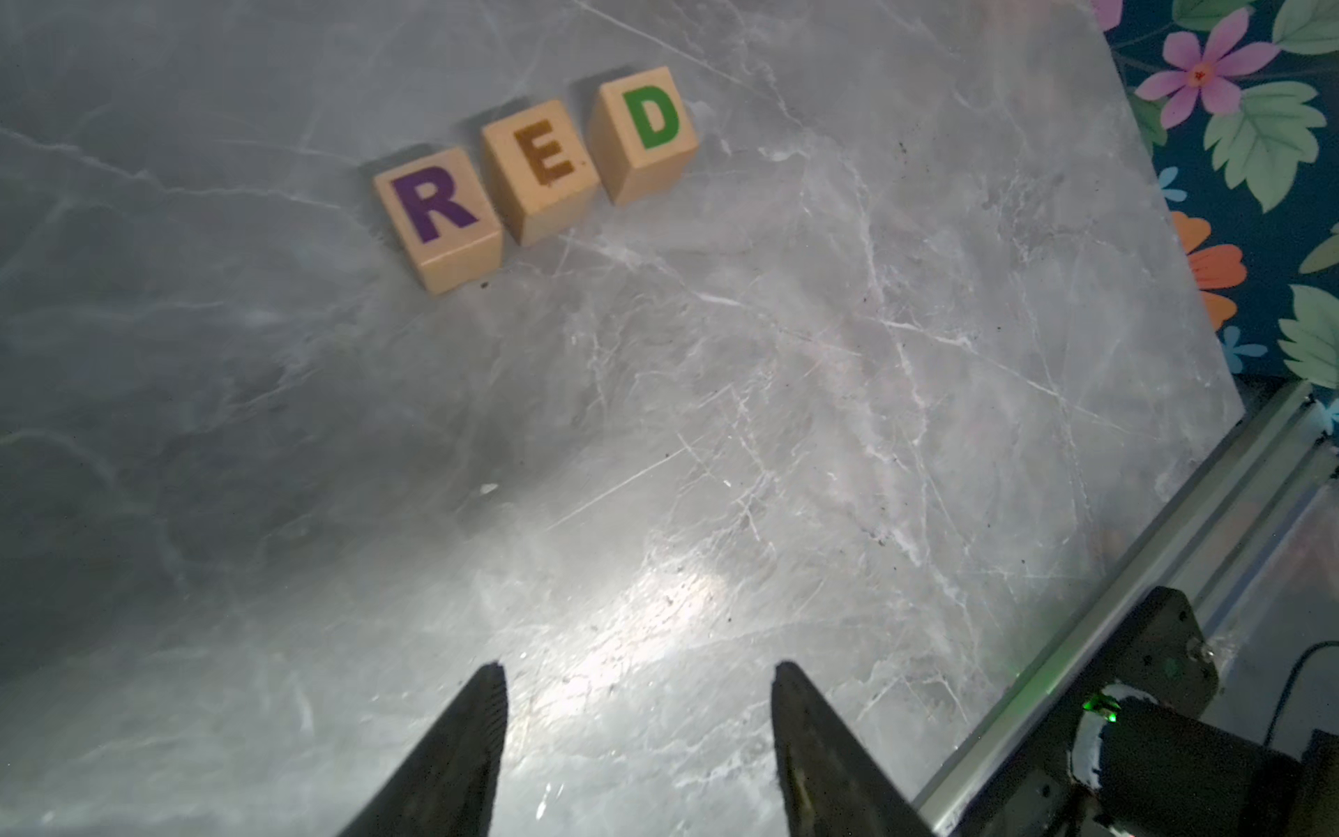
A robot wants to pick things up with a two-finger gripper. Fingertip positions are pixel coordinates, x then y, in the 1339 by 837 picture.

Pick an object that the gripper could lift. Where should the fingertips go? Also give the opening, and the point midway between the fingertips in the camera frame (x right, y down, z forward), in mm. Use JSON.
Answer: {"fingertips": [[393, 136], [500, 329]], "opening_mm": 71, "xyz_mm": [-72, -63, 168]}

